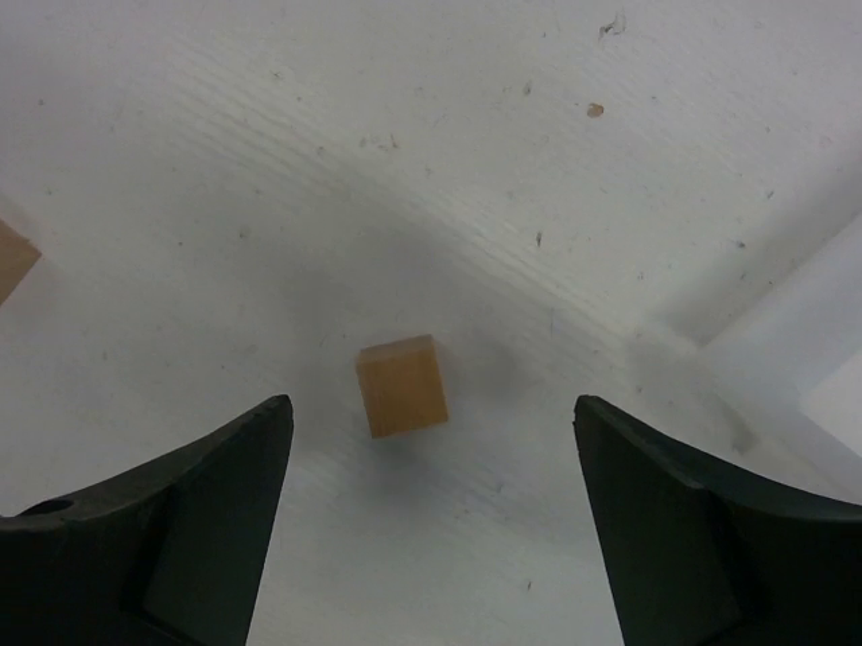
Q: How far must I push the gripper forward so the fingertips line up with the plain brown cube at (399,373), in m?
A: 0.010
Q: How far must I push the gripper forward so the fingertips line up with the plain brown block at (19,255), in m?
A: 0.041
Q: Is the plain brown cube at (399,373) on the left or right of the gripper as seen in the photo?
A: left
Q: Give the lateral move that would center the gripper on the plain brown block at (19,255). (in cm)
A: left 13.1
